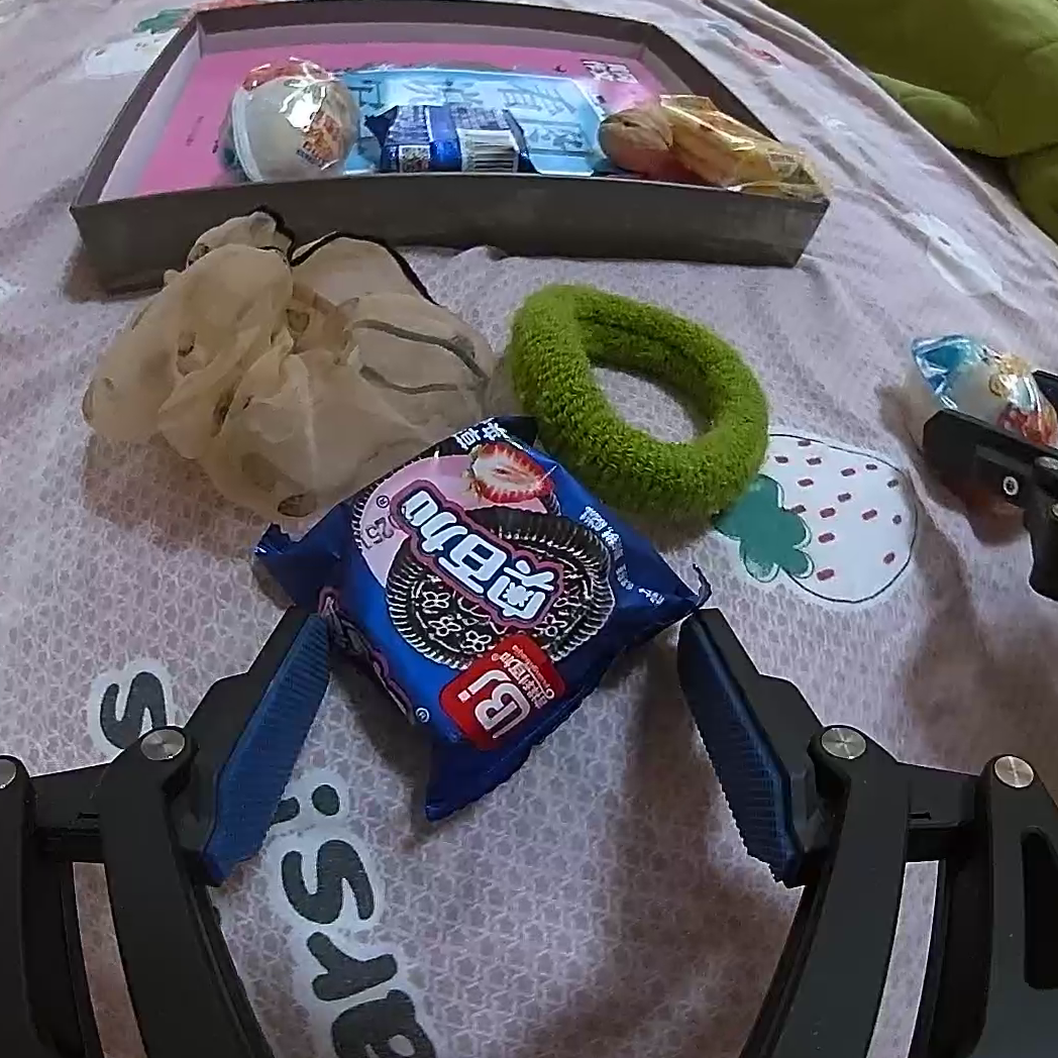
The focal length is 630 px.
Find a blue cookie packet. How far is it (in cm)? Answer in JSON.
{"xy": [478, 580], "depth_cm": 10.9}
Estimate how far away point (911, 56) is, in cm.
46.5
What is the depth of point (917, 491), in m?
0.166
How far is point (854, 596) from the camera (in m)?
0.139
